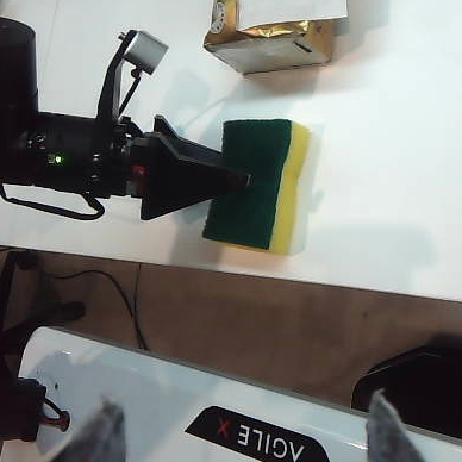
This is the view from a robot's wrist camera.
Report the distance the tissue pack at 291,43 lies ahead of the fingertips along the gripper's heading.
13.9 in ahead.

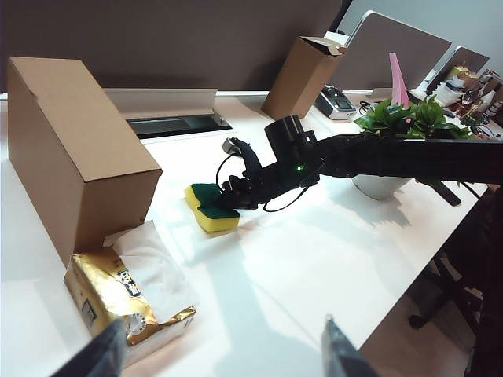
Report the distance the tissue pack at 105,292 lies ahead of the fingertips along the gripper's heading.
9.2 in ahead.

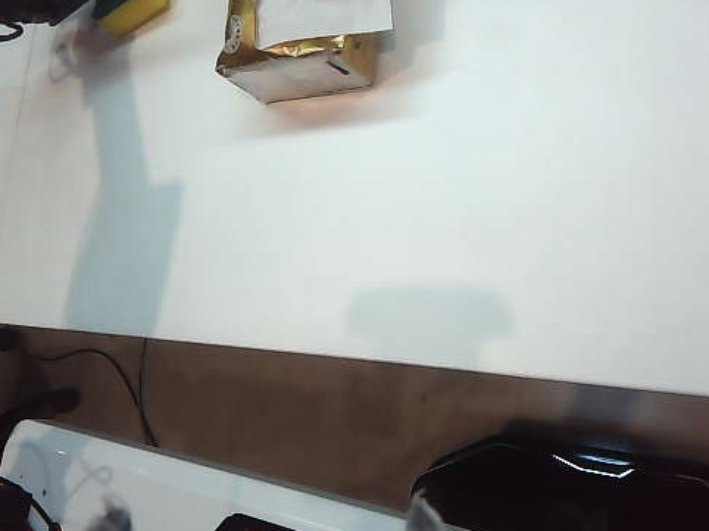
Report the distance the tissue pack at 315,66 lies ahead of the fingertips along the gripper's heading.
14.0 in ahead.

